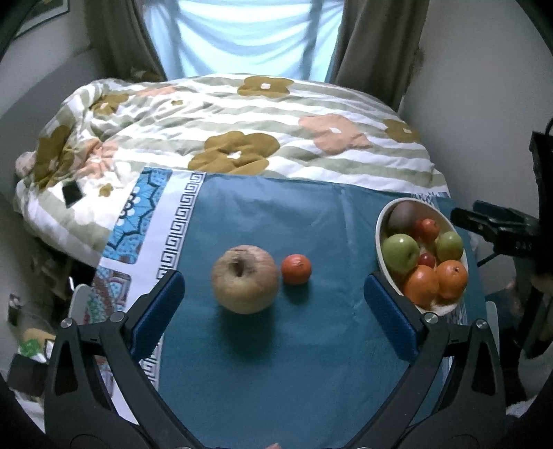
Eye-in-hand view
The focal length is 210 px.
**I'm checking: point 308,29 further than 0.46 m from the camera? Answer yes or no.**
yes

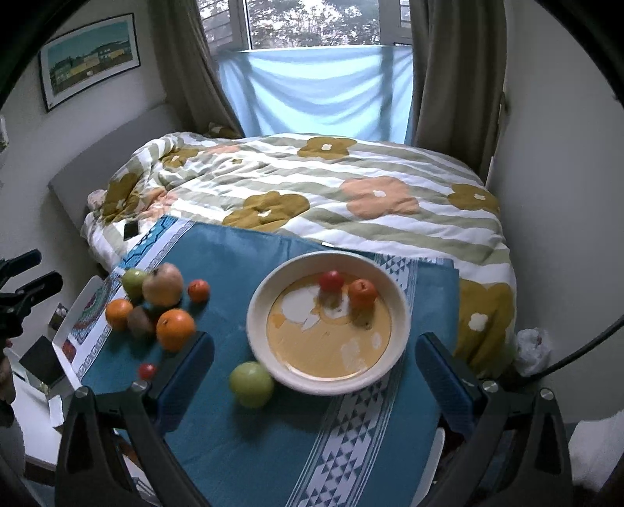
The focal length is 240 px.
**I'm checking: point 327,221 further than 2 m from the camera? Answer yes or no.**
no

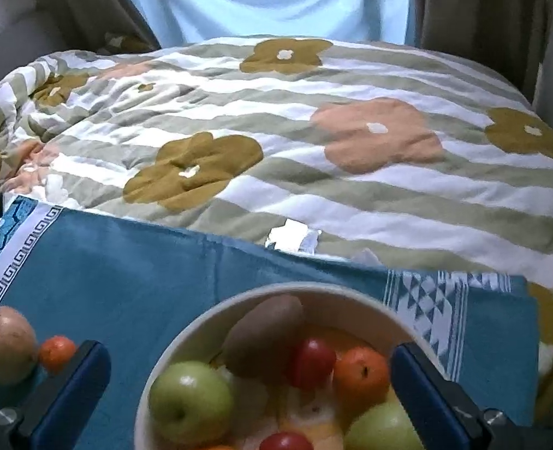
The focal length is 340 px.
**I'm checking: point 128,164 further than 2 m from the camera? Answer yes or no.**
no

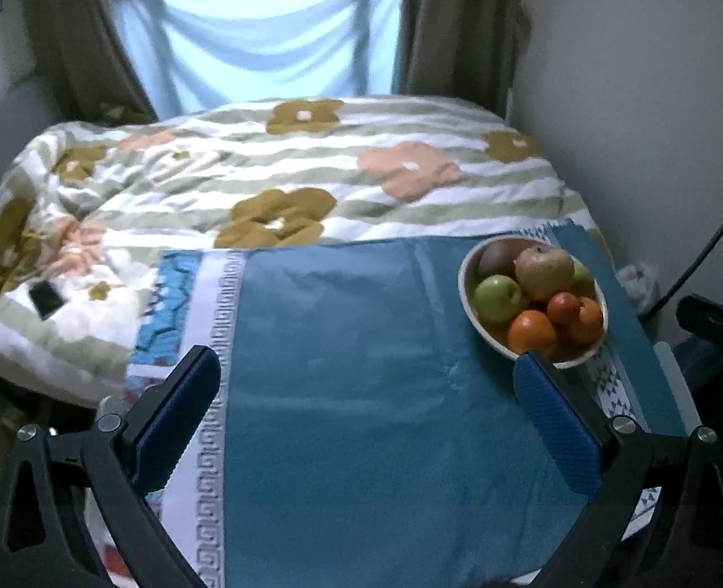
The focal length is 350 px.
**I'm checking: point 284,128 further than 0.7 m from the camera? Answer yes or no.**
yes

